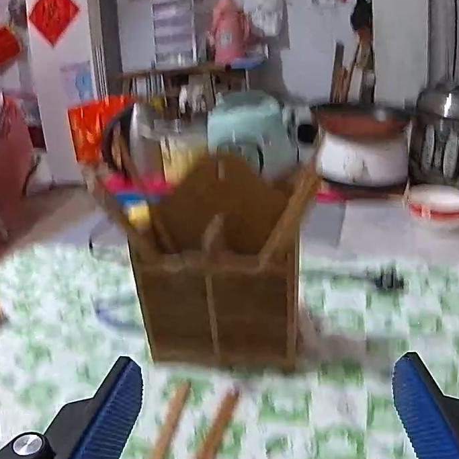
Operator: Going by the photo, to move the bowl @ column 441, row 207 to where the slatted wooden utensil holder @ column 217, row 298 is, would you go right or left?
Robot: left
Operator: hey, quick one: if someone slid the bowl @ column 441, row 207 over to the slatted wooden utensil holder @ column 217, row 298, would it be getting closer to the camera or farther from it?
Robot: closer
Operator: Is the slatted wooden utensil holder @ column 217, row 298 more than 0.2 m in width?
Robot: No
